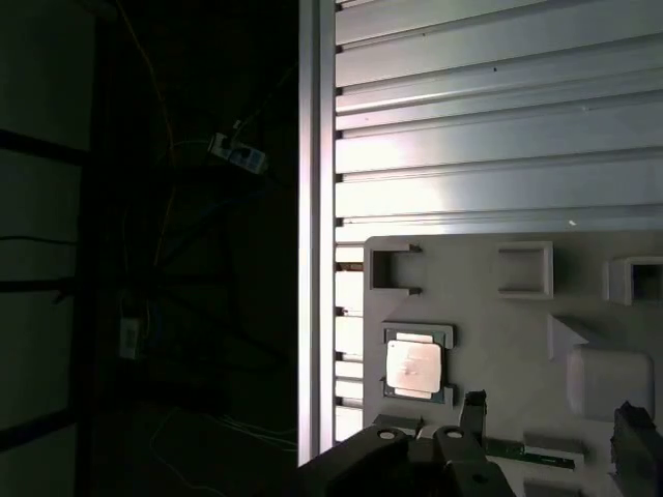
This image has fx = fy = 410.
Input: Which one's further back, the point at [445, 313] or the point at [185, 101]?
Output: the point at [185, 101]
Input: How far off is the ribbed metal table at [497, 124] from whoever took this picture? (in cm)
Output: roughly 29.9 centimeters
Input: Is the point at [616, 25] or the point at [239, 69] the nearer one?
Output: the point at [616, 25]
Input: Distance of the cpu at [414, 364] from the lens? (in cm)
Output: roughly 31.0 centimeters
